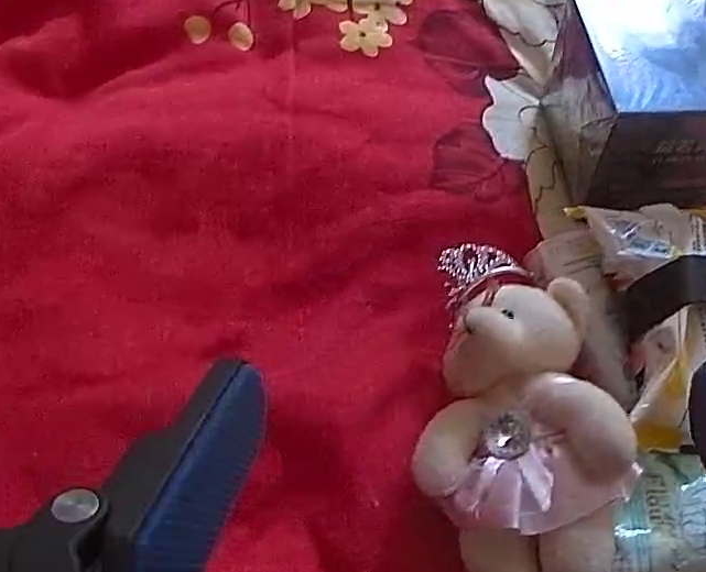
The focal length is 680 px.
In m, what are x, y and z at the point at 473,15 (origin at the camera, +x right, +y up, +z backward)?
(0.057, 0.132, -0.310)

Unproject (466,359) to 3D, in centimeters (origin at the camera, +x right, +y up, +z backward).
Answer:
(3.5, -2.3, -21.0)

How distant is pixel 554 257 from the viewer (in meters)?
0.25

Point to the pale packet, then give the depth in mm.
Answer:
(665, 529), 194 mm

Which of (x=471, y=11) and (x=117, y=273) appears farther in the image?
(x=471, y=11)

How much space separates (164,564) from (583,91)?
0.759 ft

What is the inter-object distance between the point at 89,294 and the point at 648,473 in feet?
0.67

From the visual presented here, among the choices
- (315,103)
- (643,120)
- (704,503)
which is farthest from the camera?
(315,103)

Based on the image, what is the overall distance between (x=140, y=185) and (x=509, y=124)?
16.3cm

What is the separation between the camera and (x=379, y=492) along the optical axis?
0.730ft

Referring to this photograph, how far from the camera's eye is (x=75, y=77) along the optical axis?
0.923 ft

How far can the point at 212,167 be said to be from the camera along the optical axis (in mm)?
260

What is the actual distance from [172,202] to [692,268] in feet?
0.63

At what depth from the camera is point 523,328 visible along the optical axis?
20.7 centimetres

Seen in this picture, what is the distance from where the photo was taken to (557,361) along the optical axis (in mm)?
208

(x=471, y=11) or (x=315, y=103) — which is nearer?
(x=315, y=103)

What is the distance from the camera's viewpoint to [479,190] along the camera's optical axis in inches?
10.64

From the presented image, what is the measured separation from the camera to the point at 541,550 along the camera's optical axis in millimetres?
188
